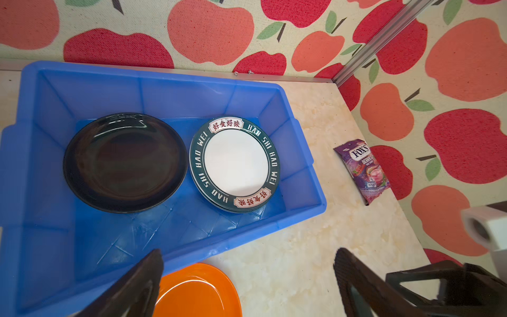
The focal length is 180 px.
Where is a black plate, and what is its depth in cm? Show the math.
Pixel: (125, 162)
Endpoints: (123, 112), (126, 213)
Size in the image = √((126 − 123)² + (213 − 112)²) = 101 px
True size ≈ 14.6 cm
Distance = focal length × true size ÷ size in the image = 180 × 14.6 ÷ 101 = 26.0 cm
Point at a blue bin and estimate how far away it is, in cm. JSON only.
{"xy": [294, 167], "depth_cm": 34.1}
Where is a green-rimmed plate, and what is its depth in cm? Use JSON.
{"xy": [234, 162], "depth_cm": 34.9}
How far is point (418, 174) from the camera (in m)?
0.55
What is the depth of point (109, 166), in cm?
24.9
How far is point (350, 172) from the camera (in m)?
0.50
